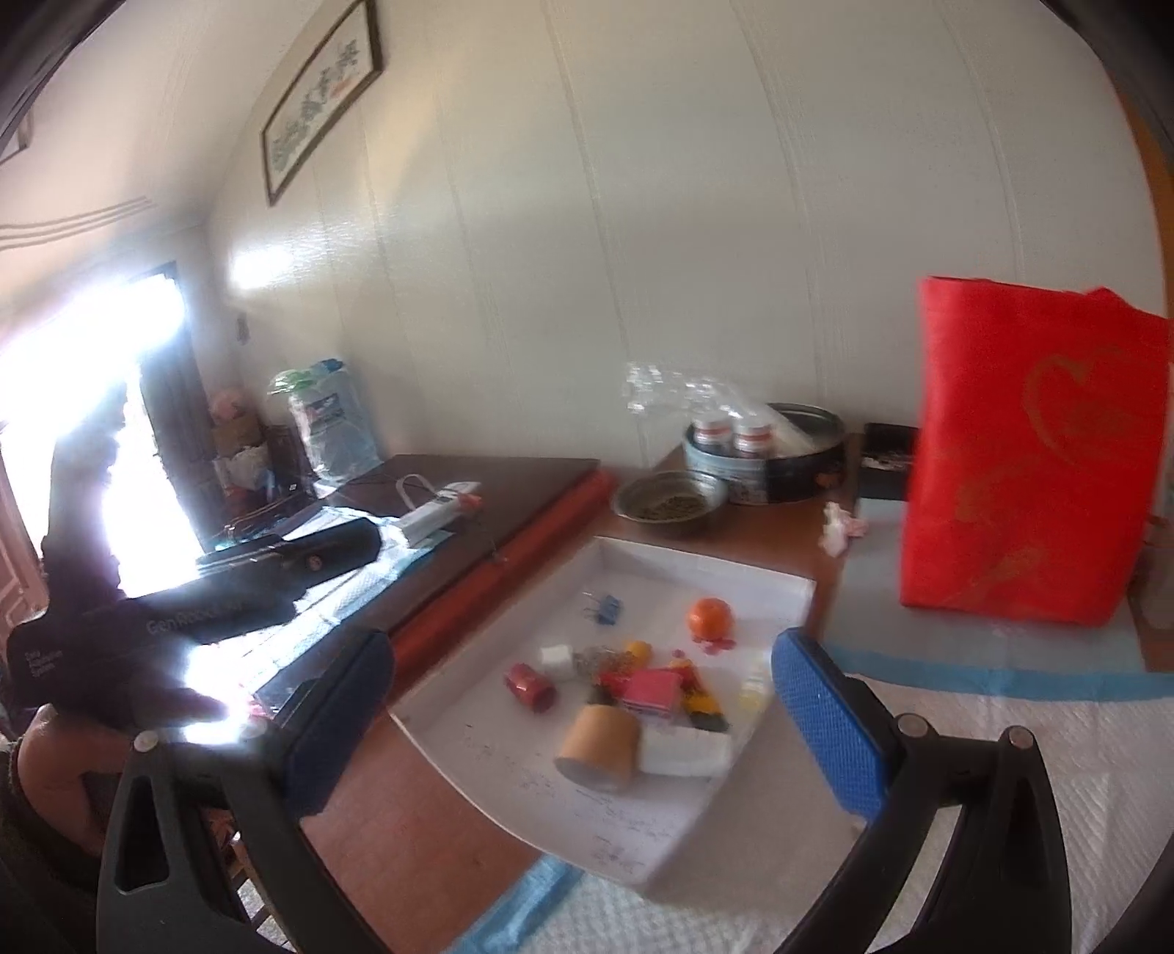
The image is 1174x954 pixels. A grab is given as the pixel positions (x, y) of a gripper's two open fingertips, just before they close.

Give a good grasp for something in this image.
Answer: [[503, 698], [563, 700]]

